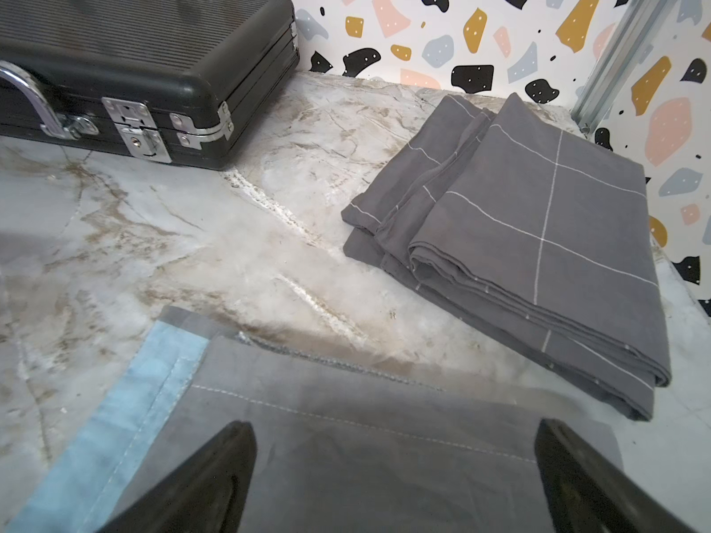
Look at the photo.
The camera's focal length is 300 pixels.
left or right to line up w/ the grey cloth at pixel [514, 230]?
right
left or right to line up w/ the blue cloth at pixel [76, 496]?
left
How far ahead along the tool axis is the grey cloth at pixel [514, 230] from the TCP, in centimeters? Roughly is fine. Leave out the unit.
14
